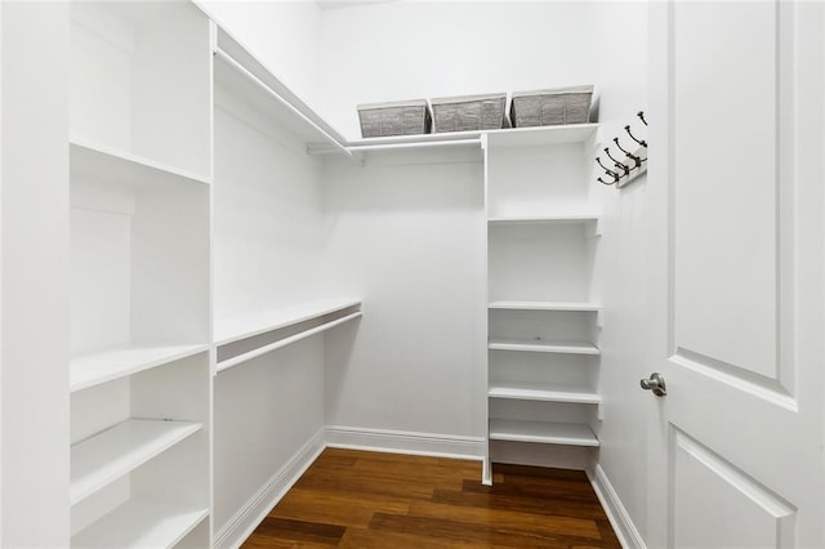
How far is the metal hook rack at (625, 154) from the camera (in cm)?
165.8
